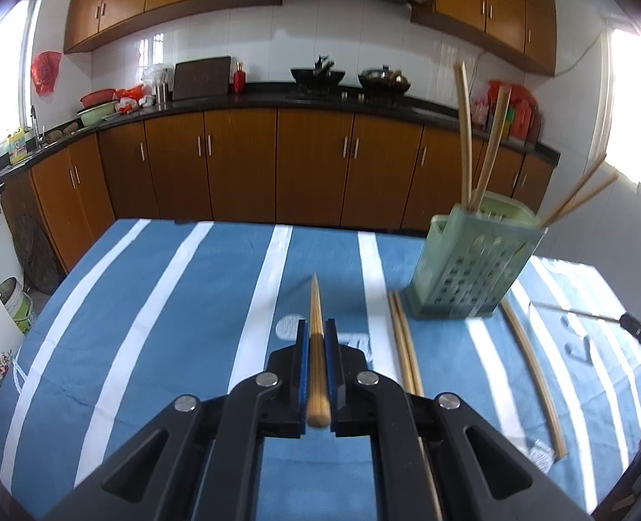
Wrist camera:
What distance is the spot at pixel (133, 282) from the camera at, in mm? I'd say 286mm.
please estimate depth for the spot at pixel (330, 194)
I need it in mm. Close to 1435mm.
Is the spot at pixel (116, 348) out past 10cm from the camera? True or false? True.
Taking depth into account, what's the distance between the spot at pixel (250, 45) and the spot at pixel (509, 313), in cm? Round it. About 196cm apart.
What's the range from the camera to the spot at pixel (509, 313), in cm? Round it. Around 30cm.
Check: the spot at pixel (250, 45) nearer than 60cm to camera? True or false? False.
